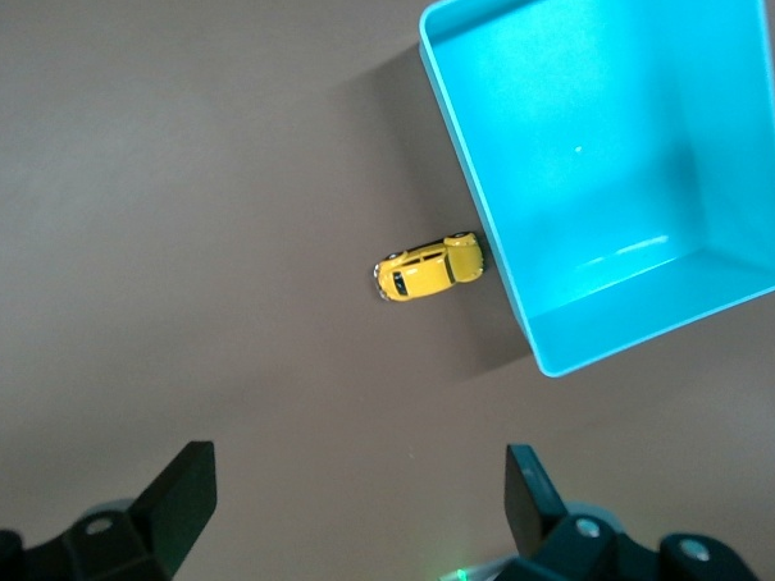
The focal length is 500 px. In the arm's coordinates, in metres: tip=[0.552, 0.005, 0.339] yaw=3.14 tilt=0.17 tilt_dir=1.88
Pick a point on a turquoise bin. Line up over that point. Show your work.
Turquoise bin: pixel (606, 95)
Spot straight below the gripper: (363, 238)
Error right in the image ~ 0.237 m
Error up in the image ~ 0.135 m
Image right, in the arm's axes = (cos(yaw), sin(yaw)) = (cos(3.14), sin(3.14)) = (-1.000, 0.002)
Image up, in the arm's axes = (-sin(yaw), cos(yaw)) = (-0.002, -1.000)
Move = error right * image right + error up * image up = 0.237 * (-1.000, 0.002) + 0.135 * (-0.002, -1.000) = (-0.237, -0.135) m
New position = tip + move = (0.552, 0.005) + (-0.237, -0.135) = (0.315, -0.130) m
Length of the move = sqrt((-0.237)**2 + (-0.135)**2) = 0.273 m
Lined up before moving (within 0.02 m)? 0.273 >= 0.02, so no
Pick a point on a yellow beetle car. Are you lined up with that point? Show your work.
Yellow beetle car: pixel (424, 270)
Spot straight below the gripper: (363, 238)
Error right in the image ~ 0.057 m
Error up in the image ~ -0.026 m
Image right, in the arm's axes = (cos(yaw), sin(yaw)) = (cos(3.14), sin(3.14)) = (-1.000, 0.002)
Image up, in the arm's axes = (-sin(yaw), cos(yaw)) = (-0.002, -1.000)
Move = error right * image right + error up * image up = 0.057 * (-1.000, 0.002) + (-0.026) * (-0.002, -1.000) = (-0.057, 0.026) m
New position = tip + move = (0.552, 0.005) + (-0.057, 0.026) = (0.495, 0.031) m
Length of the move = sqrt((-0.057)**2 + 0.026**2) = 0.063 m
Lined up (within 0.02 m)? 0.063 >= 0.02, so no
